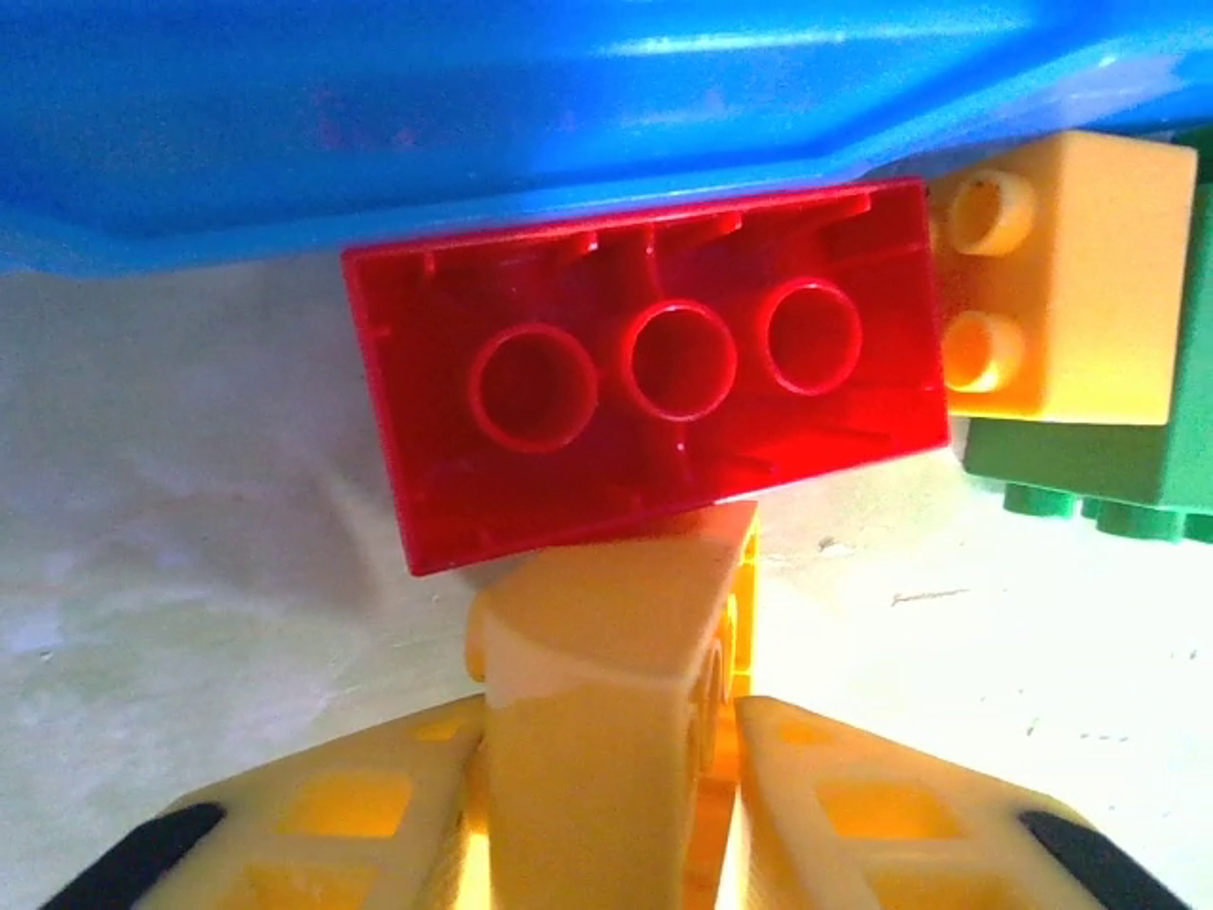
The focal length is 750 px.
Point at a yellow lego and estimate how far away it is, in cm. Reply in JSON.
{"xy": [1058, 236], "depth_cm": 8.0}
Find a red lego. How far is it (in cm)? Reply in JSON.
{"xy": [592, 378], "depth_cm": 7.8}
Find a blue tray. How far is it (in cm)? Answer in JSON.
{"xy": [179, 131], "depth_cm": 4.3}
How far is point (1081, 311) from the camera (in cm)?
8.2
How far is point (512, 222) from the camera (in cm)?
7.1
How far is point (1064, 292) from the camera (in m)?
0.081
